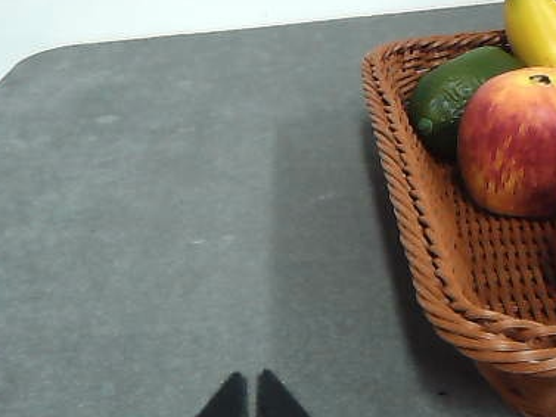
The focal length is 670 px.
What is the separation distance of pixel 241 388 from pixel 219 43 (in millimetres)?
620

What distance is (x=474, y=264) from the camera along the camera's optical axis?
1.040 ft

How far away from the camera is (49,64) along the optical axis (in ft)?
2.302

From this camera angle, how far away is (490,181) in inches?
13.10

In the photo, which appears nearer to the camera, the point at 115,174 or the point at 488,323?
the point at 488,323

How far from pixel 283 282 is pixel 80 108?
1.043ft

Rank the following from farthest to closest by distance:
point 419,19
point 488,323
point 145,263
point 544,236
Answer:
1. point 419,19
2. point 145,263
3. point 544,236
4. point 488,323

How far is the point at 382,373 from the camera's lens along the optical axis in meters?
0.278

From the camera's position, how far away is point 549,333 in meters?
0.204

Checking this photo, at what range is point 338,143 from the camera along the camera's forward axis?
0.465m

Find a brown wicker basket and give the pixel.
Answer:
(463, 276)

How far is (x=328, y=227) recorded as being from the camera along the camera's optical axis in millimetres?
375

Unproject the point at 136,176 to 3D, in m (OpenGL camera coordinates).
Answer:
(-0.096, 0.022, -0.450)

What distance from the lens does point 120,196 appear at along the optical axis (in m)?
0.427

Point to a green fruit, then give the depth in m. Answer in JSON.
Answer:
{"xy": [456, 97], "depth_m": 0.374}

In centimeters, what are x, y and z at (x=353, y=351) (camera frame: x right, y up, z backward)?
(3.3, -6.2, -29.1)

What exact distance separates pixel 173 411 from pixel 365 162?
0.224 metres

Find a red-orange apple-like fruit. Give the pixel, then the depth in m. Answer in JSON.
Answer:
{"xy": [533, 140], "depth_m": 0.312}

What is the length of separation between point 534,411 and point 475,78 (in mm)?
198

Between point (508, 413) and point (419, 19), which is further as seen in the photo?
point (419, 19)
